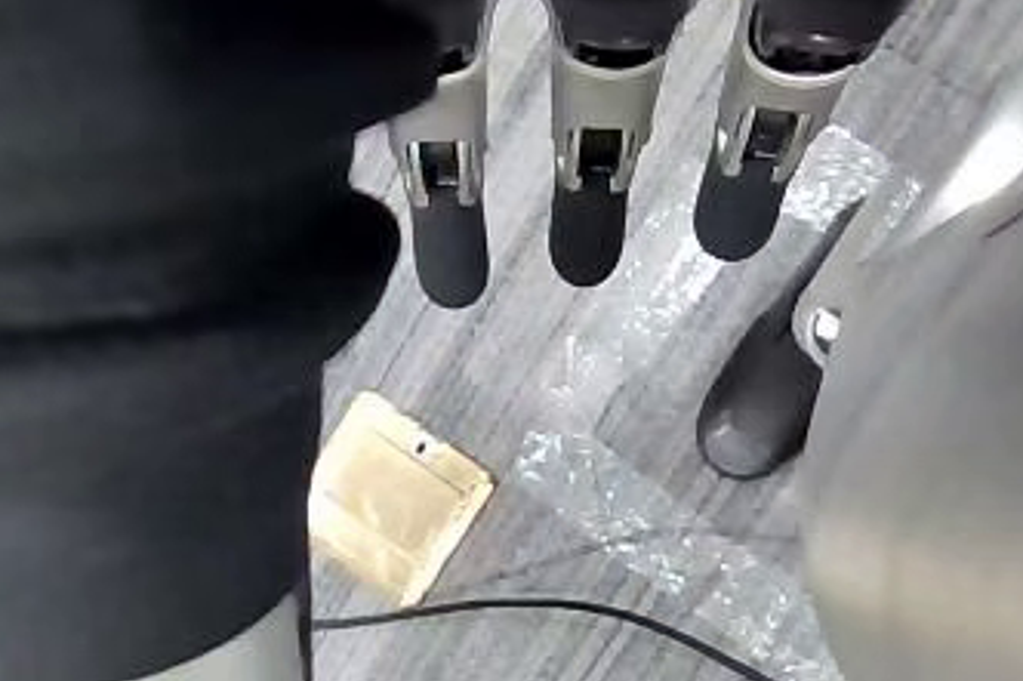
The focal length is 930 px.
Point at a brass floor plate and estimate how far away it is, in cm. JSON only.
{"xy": [399, 494], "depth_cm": 69.1}
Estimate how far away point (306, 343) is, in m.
0.053
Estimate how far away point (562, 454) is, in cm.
66.2
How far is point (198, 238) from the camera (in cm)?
4.5
